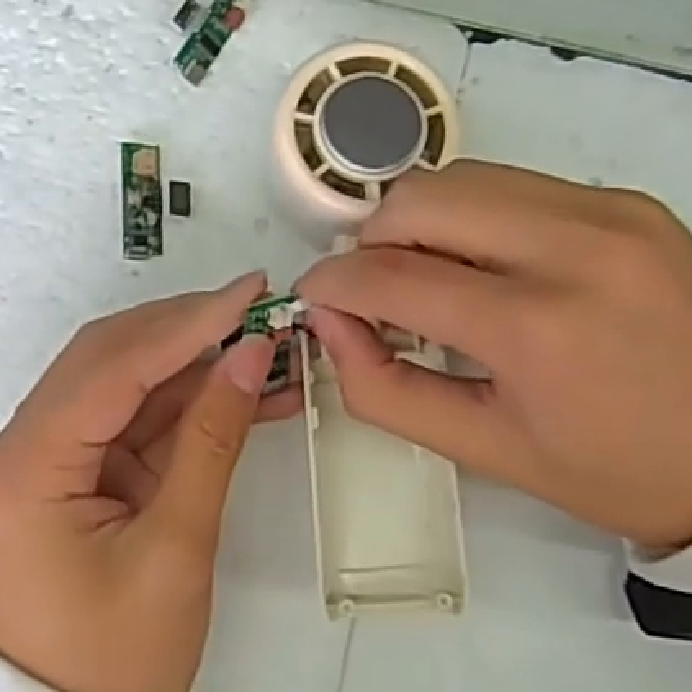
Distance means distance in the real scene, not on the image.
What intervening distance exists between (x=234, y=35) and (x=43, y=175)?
0.084 m

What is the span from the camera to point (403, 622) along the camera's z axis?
0.342 metres

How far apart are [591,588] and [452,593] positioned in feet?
0.219

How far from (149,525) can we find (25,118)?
0.149m

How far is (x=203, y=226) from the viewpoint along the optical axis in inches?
13.03

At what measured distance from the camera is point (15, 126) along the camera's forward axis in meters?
0.323

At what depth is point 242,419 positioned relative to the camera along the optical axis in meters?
0.286

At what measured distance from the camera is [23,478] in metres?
0.260

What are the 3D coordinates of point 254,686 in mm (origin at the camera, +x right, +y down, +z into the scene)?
(-31, 107, 332)

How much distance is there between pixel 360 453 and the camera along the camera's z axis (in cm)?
31.0

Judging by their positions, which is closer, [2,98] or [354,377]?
[354,377]

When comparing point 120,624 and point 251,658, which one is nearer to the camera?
point 120,624

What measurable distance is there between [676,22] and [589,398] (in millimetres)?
205

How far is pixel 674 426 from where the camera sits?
239mm

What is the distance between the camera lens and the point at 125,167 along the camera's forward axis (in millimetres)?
323

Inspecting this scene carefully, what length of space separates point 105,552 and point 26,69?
0.554 ft

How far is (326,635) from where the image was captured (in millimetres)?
340

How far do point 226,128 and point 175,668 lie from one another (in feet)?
0.561

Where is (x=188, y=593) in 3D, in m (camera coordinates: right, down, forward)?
(-0.043, 0.066, 0.275)

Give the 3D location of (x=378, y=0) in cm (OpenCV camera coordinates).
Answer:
(1.3, -12.9, 35.9)
